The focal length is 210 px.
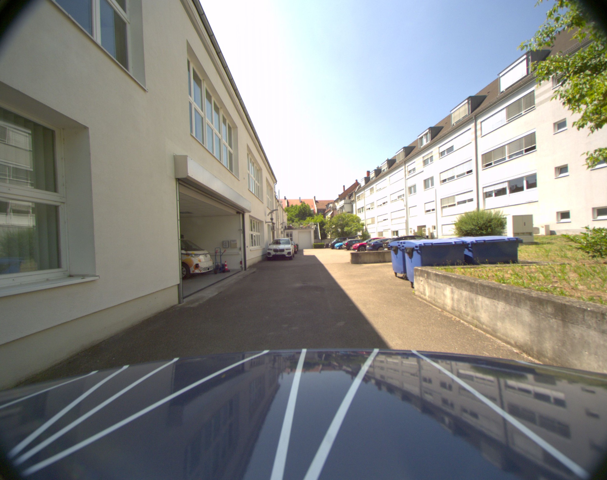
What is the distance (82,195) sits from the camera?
3158mm

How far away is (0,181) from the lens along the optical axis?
277 cm

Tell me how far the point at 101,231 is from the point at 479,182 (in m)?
26.7

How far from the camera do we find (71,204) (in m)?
3.17

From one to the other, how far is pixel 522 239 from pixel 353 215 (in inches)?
1492

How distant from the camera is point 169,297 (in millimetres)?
5104

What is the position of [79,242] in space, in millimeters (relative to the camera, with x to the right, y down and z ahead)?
(-3339, 9, 3167)

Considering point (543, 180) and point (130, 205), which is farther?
point (543, 180)

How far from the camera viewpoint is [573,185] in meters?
13.8

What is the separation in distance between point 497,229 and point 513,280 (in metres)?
14.5

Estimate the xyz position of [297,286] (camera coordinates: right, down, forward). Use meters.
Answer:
(-0.25, 1.64, 8.02)

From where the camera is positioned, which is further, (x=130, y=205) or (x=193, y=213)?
(x=193, y=213)

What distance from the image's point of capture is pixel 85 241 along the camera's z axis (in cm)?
318

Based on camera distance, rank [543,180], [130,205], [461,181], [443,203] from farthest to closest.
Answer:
[443,203]
[461,181]
[543,180]
[130,205]

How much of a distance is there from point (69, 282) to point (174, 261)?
2.11m

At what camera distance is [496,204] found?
62.1ft

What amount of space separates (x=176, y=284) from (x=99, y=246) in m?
2.15

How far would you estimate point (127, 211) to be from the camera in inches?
155

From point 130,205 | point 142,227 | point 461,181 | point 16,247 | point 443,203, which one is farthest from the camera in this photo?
point 443,203

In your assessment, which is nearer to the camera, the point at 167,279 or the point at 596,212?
the point at 167,279

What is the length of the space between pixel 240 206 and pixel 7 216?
720cm

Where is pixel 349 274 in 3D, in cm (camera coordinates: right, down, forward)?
(208, 145, 979)

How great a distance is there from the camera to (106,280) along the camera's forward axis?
3.49 m
